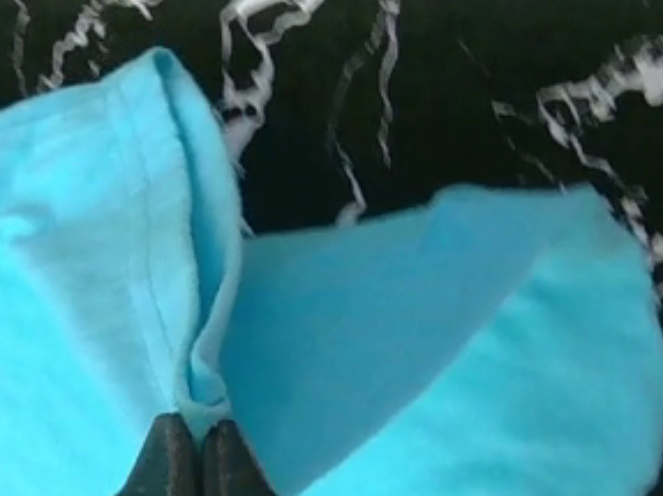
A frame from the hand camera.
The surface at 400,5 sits 292 millimeters from the camera.
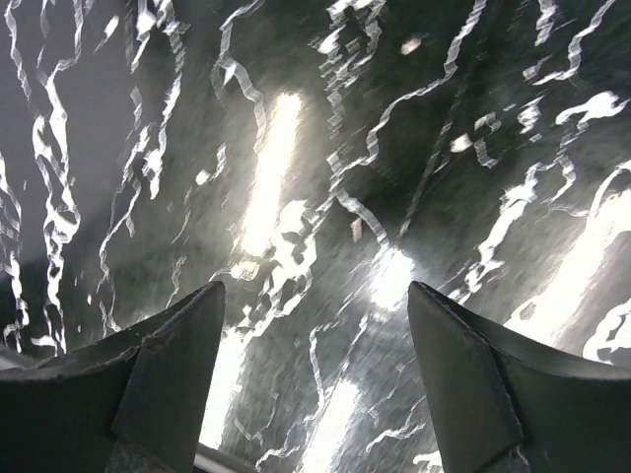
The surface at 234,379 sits 258 millimeters from the camera.
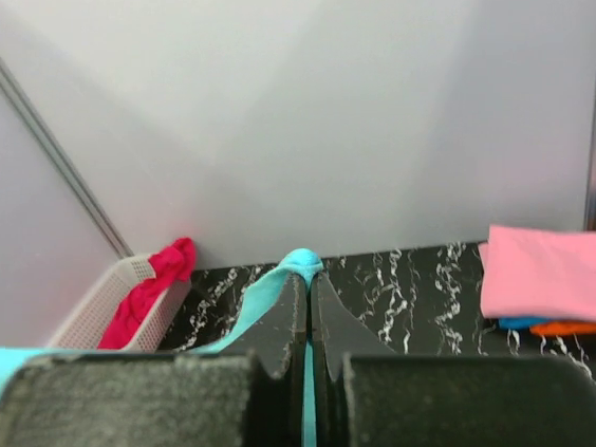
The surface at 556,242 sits 782 millimeters from the camera.
